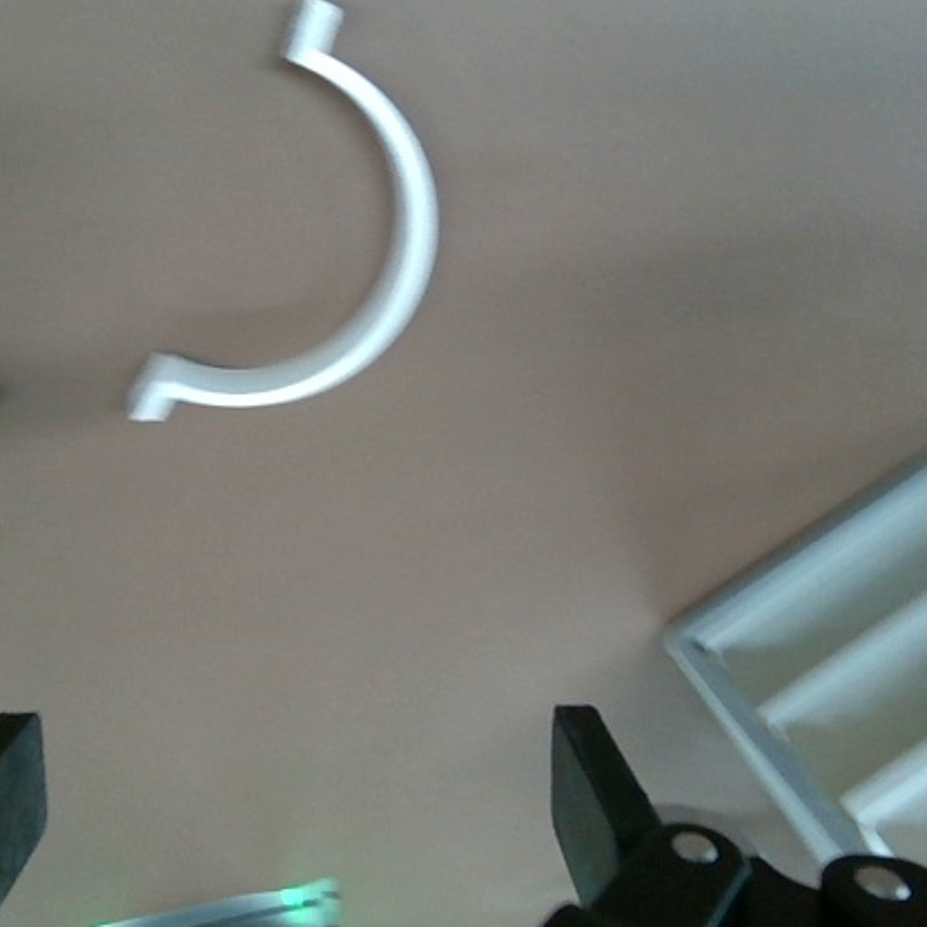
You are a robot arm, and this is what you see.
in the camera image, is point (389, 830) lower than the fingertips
Yes
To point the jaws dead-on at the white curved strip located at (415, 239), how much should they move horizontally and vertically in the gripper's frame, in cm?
Right by 3.6 centimeters / up by 11.5 centimeters
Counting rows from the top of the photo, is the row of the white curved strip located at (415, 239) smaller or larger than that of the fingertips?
Smaller
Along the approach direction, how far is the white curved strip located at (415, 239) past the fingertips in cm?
Around 23.4 centimeters
